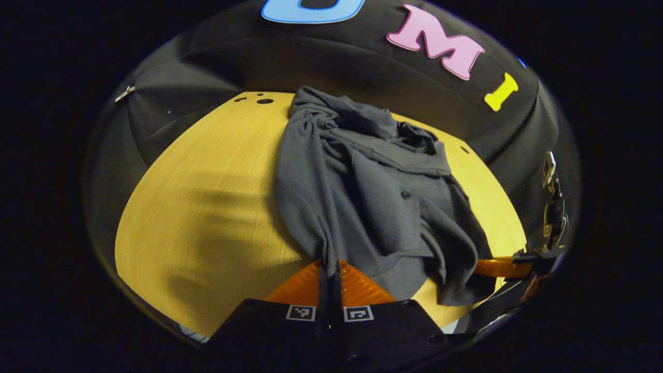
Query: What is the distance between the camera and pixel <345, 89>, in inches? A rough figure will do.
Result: 19
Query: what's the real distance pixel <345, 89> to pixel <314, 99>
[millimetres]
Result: 259
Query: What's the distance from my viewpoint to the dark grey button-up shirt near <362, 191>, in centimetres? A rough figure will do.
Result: 19
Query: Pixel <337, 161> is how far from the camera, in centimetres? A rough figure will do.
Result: 24
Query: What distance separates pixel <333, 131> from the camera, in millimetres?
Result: 287
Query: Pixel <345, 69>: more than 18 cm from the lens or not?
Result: Yes.
